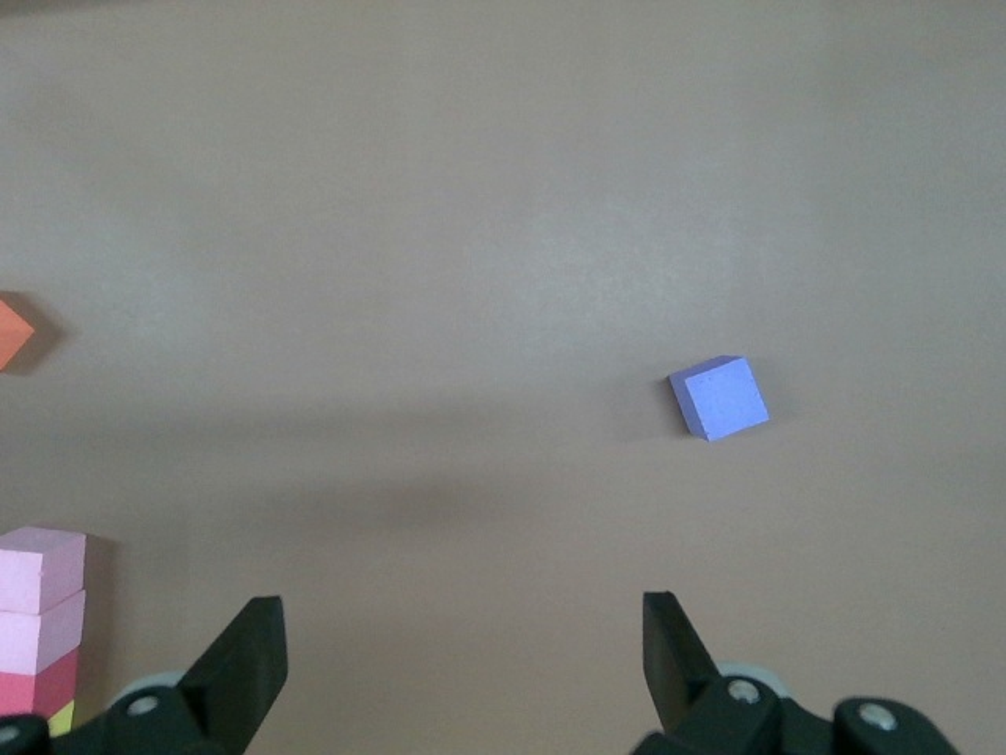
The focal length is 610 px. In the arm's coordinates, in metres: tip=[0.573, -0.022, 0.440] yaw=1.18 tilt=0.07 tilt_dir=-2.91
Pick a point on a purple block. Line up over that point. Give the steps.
Purple block: at (720, 397)
Spot straight below the gripper: (509, 412)
Offset right in the image ~ 0.190 m
Offset up in the image ~ 0.018 m
Image right, in the arm's axes = (cos(yaw), sin(yaw)) = (cos(1.18), sin(1.18)) = (0.381, 0.925)
Image up, in the arm's axes = (-sin(yaw), cos(yaw)) = (-0.925, 0.381)
Move = offset right * image right + offset up * image up = 0.190 * (0.381, 0.925) + 0.018 * (-0.925, 0.381) = (0.056, 0.183) m
Goal = tip + move = (0.573, -0.022) + (0.056, 0.183) = (0.629, 0.161) m
Length of the move = sqrt(0.056**2 + 0.183**2) = 0.191 m
Lined up before moving (within 0.02 m)? 0.191 >= 0.02, so no
